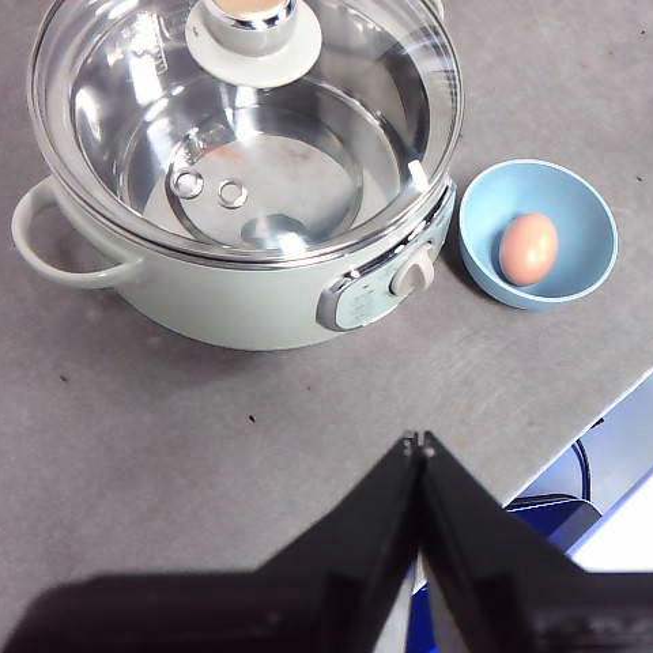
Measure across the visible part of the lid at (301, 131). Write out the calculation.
Actual span ≈ 23.2 cm
Edge pixels: (37, 131), (457, 131)
Span in pixels = 457 − 37 = 420 px
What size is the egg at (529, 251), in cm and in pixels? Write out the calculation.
Actual span ≈ 5.5 cm
Edge pixels: (529, 214), (529, 285)
Span in pixels = 285 − 214 = 71 px
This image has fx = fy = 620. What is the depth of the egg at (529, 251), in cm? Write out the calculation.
Depth = focal length × actual span / span in pixels = 620 × 5.5 / 71 = 48.0 cm
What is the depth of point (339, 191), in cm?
47.6
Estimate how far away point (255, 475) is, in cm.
40.9
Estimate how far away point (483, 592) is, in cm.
6.8
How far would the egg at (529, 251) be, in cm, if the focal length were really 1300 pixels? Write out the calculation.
Depth = focal length × actual span / span in pixels = 1300 × 5.5 / 71 = 100.7 cm
